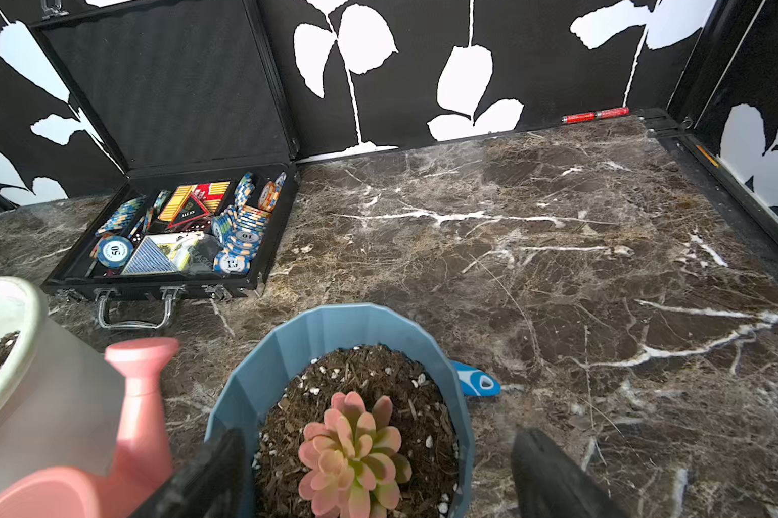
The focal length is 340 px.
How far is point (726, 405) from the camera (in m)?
0.248
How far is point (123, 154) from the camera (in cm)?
52.1
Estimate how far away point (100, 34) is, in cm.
41.5
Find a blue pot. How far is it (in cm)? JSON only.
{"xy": [322, 330], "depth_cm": 22.2}
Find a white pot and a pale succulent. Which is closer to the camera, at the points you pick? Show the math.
White pot: at (42, 418), depth ≈ 23.1 cm
Pale succulent: at (349, 448), depth ≈ 18.1 cm
Compare the depths: 18.1 < 23.1
Answer: pale succulent
